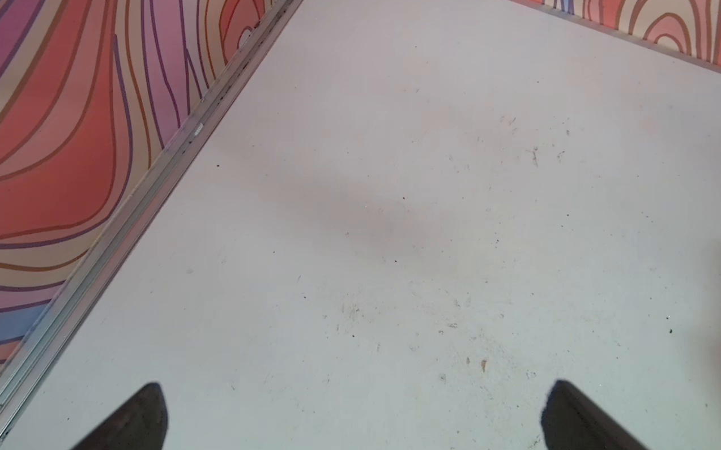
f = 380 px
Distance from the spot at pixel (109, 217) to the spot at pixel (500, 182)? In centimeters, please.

Just about 39.2 centimeters.

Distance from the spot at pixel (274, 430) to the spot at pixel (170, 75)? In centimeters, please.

Just about 32.6 centimeters.

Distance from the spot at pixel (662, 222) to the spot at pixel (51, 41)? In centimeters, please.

Just about 53.8 centimeters.

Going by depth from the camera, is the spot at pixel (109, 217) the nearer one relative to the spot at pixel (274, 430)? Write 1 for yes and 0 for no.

0

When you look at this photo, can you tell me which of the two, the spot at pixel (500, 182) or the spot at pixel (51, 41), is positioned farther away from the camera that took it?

That would be the spot at pixel (500, 182).

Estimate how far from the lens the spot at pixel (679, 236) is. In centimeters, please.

I'd estimate 37.1 centimeters.

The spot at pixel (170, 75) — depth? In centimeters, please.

It's about 37.7 centimeters away.

